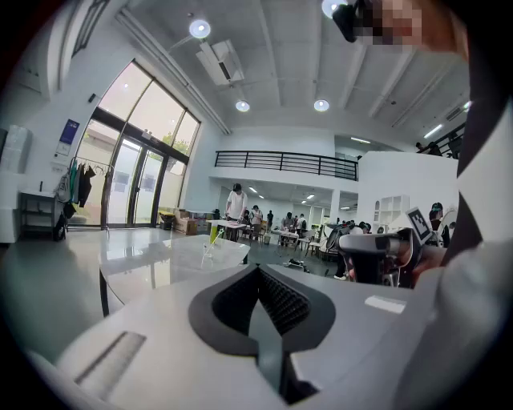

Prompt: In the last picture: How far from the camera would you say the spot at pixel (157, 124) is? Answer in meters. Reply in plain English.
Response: The depth is 2.60 m.

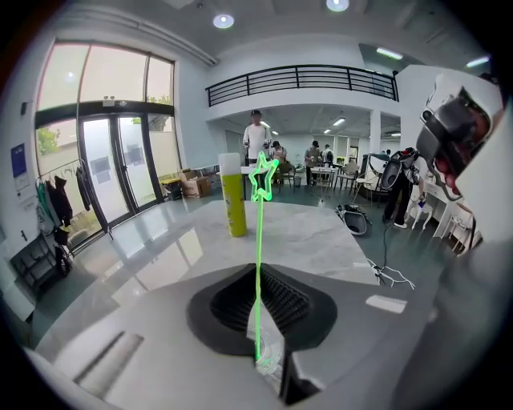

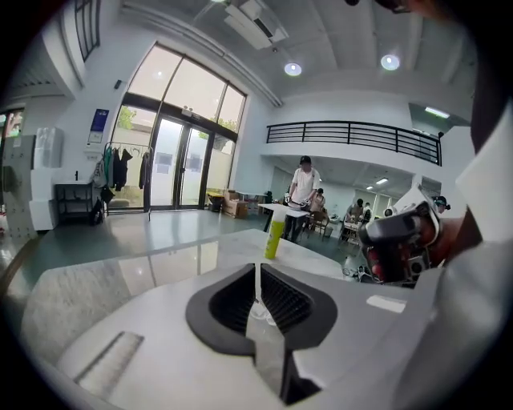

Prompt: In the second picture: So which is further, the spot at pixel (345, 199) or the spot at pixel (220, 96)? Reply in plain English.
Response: It would be the spot at pixel (220, 96).

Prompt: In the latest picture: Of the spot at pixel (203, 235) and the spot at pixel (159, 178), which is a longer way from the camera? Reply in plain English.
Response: Farther: the spot at pixel (159, 178)

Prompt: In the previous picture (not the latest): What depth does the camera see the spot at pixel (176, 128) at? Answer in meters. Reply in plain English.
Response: Roughly 2.76 m from the viewpoint.

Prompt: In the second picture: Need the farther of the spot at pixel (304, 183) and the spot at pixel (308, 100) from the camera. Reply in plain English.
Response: It would be the spot at pixel (304, 183).

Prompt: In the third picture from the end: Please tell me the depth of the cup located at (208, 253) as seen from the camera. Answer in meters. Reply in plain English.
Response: It's about 0.86 m away.

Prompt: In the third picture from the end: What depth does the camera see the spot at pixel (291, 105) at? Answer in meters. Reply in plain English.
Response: Estimated at 4.15 m.

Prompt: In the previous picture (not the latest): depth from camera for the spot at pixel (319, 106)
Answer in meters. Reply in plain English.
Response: Close to 2.73 m.

